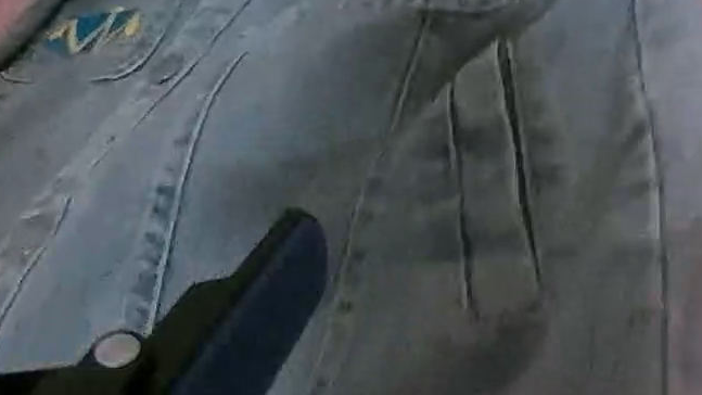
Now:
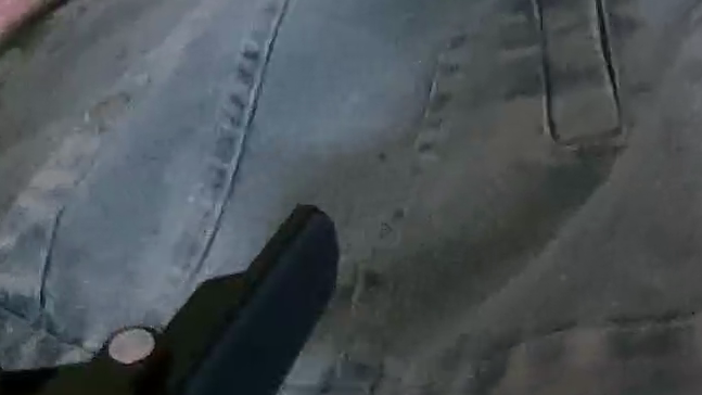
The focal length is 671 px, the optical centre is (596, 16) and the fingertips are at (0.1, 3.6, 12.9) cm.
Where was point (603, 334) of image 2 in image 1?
out of view
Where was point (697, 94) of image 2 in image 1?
[619, 284]
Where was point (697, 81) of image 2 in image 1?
[619, 267]
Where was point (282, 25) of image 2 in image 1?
[198, 152]
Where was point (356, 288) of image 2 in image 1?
out of view
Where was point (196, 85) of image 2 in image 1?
[114, 219]
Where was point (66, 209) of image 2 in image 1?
out of view
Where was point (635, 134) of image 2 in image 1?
[555, 312]
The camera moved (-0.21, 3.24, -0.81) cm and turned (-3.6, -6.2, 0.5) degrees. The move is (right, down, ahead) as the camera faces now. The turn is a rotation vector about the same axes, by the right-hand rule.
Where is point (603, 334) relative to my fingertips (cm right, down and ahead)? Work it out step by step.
In image 1: out of view, so can't triangulate
Depth ≈ 11.0 cm
Right of the camera ≈ 0.1 cm
Down from the camera ≈ 5.7 cm
Offset = (right, down, depth) − fingertips = (0.1, 5.7, 11.0) − (0.1, 3.6, 12.9) = (0.0, 2.1, -1.9) cm
Would closing now pinch that exact spot? maybe
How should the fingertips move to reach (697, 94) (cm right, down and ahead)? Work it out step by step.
In image 1: (619, 284)
Lens distortion: too large to triangulate
Depth ≈ 15.3 cm
Right of the camera = (x − centre x) × depth ÷ focal length = (697 − 596) × 15.3 ÷ 671 = 2.3 cm
Down from the camera = (y − centre y) × depth ÷ focal length = (94 − 16) × 15.3 ÷ 671 = 1.8 cm
Offset = (right, down, depth) − fingertips = (2.3, 1.8, 15.3) − (0.1, 3.6, 12.9) = (2.2, -1.8, 2.4) cm
Would closing now pinch that exact spot? no
